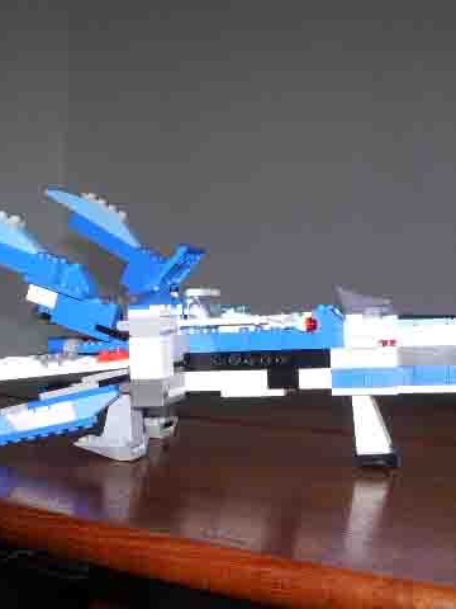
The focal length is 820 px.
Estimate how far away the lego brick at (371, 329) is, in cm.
40.6
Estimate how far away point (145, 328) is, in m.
0.401
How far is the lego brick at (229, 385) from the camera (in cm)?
41.1
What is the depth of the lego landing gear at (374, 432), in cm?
38.9
